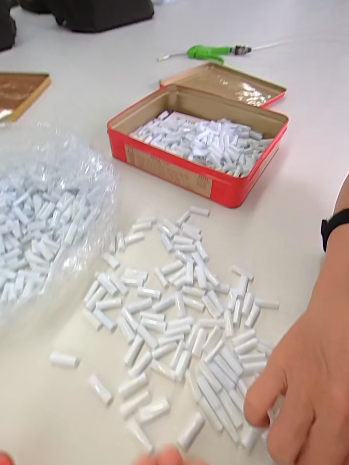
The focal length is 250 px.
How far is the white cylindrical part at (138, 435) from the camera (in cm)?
19.8
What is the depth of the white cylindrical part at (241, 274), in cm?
28.8
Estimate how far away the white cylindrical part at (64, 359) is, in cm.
23.1
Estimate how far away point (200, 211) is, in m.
0.34
